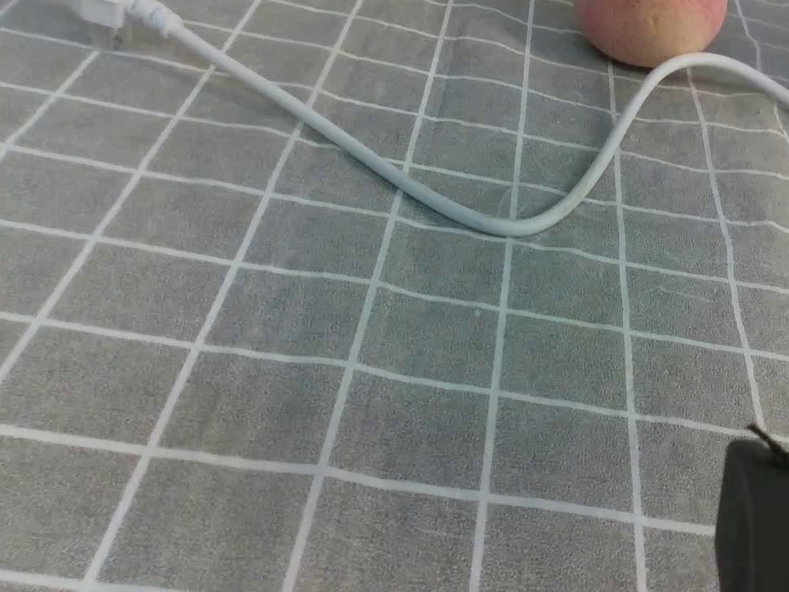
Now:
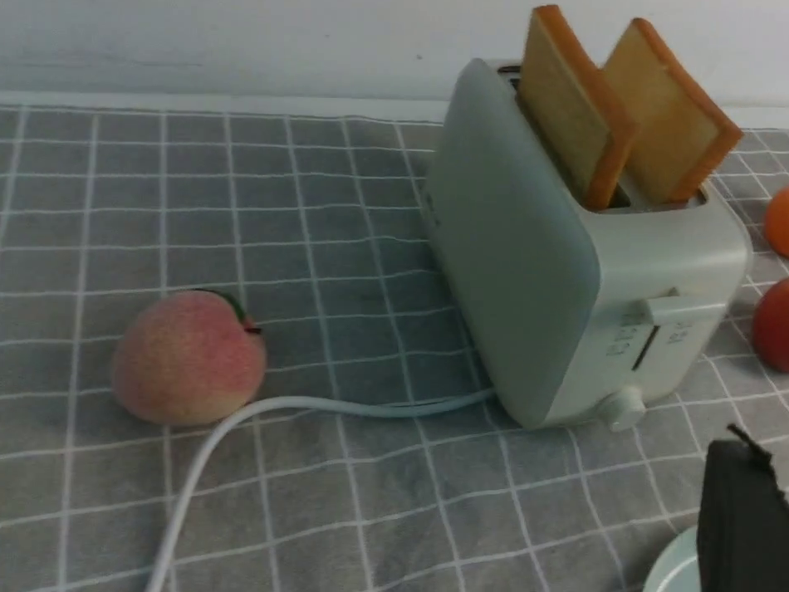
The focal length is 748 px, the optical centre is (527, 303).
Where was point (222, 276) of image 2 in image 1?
out of view
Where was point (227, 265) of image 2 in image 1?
out of view
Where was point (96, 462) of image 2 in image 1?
[549, 70]
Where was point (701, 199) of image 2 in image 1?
out of view
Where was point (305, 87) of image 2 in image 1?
out of view
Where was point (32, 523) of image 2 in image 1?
[495, 87]
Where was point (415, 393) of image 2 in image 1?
out of view
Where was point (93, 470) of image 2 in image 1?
[546, 73]
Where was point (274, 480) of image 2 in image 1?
[715, 128]
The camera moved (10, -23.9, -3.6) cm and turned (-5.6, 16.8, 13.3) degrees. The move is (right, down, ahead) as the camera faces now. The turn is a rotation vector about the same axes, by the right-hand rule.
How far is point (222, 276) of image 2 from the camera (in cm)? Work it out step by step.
Same point in image 1: out of view, so can't triangulate
Estimated depth: about 52.4 cm
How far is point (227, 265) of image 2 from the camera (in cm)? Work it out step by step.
Same point in image 1: out of view, so can't triangulate
Estimated depth: about 53.1 cm
